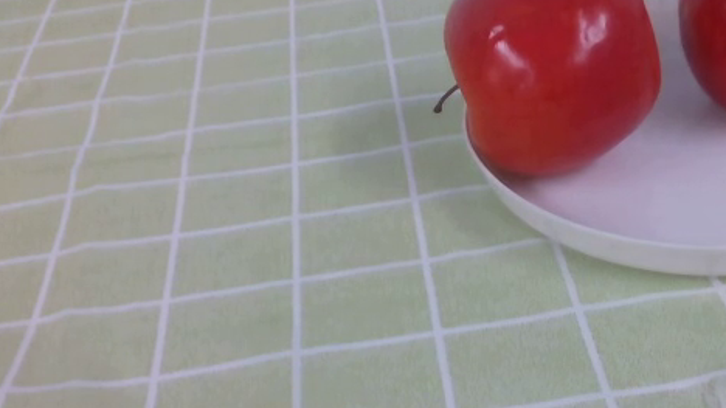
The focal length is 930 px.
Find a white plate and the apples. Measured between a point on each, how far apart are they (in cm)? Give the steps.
White plate: at (722, 196), depth ≈ 34.8 cm
Apples: at (554, 59), depth ≈ 31.5 cm
Difference in the image plane ≈ 7.8 cm
Depth difference = 34.8 - 31.5 = 3.3 cm
Straight-line distance = √(difference in the image plane² + depth difference²) = √(7.8² + 3.3²) = 8.5 cm
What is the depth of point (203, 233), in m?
0.372
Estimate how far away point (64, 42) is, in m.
0.516
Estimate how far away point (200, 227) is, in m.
0.376
